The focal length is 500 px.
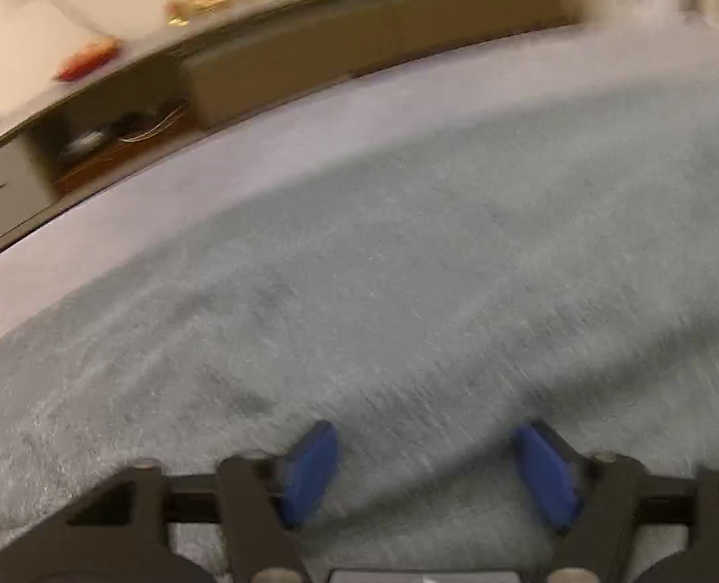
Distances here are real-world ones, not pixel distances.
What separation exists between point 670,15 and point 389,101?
163.4cm

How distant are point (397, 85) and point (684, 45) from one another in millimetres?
354

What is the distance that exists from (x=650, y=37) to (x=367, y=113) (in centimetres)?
38.3

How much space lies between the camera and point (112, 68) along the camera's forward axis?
1.16m

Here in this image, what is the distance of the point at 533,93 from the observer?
382 millimetres

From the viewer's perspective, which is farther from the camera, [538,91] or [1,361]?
[538,91]

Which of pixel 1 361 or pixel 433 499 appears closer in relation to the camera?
pixel 433 499

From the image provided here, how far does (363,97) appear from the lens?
0.44 metres

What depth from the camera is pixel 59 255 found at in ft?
1.22

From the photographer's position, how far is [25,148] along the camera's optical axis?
1.12 metres

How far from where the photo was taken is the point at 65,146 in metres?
1.31

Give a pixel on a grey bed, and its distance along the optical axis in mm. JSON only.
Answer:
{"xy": [263, 160], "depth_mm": 386}

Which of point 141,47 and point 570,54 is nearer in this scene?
point 570,54

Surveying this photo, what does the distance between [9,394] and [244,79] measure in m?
1.13

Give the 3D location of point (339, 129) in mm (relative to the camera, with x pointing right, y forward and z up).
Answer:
(-19, 397, 133)

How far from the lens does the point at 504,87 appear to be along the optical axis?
40.2cm

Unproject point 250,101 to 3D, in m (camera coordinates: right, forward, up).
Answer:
(-0.303, 1.249, 0.507)

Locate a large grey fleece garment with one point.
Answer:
(457,281)

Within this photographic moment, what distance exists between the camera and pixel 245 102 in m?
1.25
